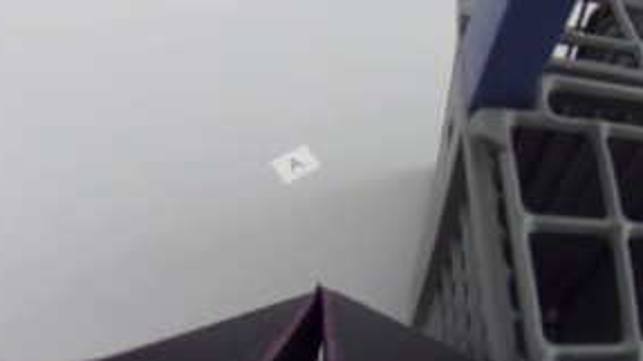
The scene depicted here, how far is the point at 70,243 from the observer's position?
0.211 metres

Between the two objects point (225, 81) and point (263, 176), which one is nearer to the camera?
point (263, 176)

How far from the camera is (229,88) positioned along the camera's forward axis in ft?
0.849

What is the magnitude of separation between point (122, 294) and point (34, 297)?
0.044 m

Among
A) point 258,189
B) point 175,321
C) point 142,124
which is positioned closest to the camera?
point 175,321

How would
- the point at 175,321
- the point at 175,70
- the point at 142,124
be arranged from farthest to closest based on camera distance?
the point at 175,70 → the point at 142,124 → the point at 175,321

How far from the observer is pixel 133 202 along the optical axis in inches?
8.73

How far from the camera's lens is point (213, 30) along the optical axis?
28.9 cm

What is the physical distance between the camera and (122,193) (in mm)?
225

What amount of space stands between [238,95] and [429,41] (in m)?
0.110

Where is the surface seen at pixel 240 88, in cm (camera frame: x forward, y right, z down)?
(25.8, -4.2, -4.7)

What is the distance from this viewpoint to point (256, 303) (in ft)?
0.630

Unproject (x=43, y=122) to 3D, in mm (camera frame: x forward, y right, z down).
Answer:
(255, -157, -32)

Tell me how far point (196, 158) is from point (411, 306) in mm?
119

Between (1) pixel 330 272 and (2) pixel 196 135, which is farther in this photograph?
(2) pixel 196 135

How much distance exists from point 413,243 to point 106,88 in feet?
0.616

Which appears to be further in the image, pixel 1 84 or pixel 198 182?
pixel 1 84

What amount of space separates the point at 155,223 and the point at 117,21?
0.163 meters

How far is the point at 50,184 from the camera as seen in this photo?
0.230 m

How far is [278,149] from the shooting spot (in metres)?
0.235

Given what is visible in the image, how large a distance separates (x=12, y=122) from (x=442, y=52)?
0.824 feet

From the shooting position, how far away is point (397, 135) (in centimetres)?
23.5

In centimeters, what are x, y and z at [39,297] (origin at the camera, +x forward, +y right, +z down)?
(19.6, -12.5, 5.2)
